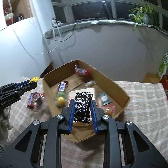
[INFO] viewer distance to the dark candy bar at (62, 86) (millimeters): 275
[INFO] Euclidean distance the black plum candy packet at (82, 106) to the yellow-green sweet at (60, 100) (millimeters): 136
[INFO] the yellow-green sweet at (60, 100) vs pixel (69, 13) nearer: yellow-green sweet at (60, 100)
[INFO] the black plum candy packet at (82, 106) camera distance (millimeters): 120
[INFO] range to pixel (143, 102) (millimeters): 202
